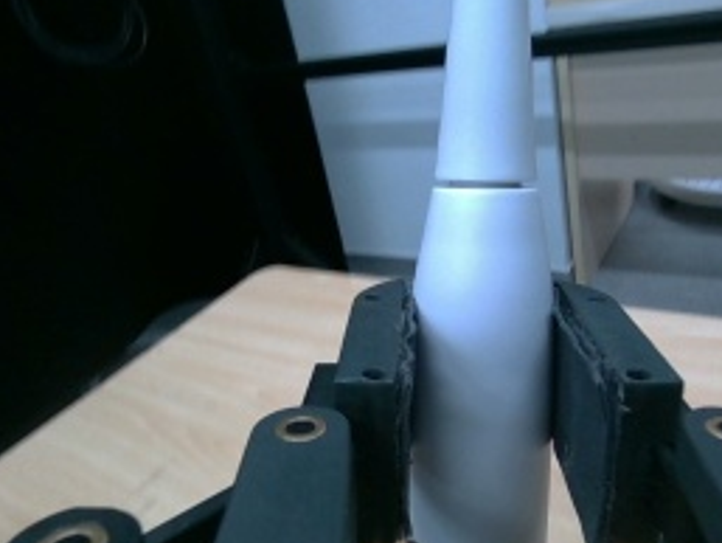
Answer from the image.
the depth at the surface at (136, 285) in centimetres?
147 centimetres
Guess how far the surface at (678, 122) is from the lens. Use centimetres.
120 centimetres
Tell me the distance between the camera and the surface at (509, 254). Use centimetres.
9 centimetres
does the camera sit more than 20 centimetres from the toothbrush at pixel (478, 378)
no
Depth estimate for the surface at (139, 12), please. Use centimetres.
145 centimetres
